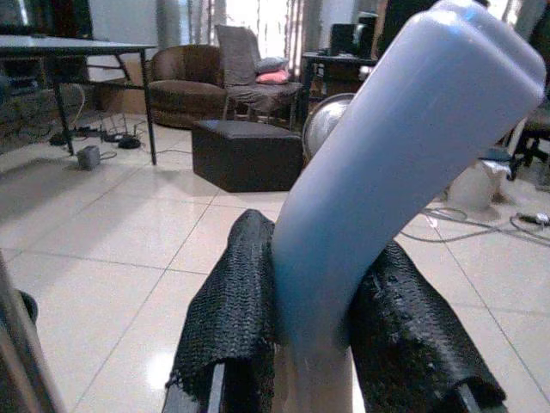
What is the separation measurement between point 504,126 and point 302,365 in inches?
2.54

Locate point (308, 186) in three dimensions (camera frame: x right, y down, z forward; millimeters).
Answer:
(7, -3, 71)

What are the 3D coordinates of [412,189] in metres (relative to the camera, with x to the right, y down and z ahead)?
(0.025, -0.002, 0.062)

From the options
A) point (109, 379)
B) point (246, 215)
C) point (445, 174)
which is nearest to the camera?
point (445, 174)

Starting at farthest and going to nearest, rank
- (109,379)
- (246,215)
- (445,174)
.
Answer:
(109,379)
(246,215)
(445,174)

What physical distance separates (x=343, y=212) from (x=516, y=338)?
115.7 centimetres

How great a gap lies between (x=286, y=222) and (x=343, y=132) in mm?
22

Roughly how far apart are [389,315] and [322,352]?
0.077 feet

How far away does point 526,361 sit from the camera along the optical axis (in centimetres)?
88.0

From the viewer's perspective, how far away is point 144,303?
0.982 metres

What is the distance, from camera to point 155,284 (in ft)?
3.481

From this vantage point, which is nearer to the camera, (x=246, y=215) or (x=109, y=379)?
(x=246, y=215)

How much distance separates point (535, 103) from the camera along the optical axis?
66mm

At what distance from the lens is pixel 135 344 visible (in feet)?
2.804

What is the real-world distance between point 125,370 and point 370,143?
90.2cm

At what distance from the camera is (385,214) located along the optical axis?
0.064 meters

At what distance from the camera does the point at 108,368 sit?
794 mm

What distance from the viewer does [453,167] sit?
0.063 meters

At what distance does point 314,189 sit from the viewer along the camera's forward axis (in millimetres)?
69

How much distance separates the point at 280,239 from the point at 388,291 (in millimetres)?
24

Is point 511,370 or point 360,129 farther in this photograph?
point 511,370

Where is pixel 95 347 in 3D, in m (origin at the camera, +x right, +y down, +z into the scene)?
(-0.435, 0.350, 0.844)
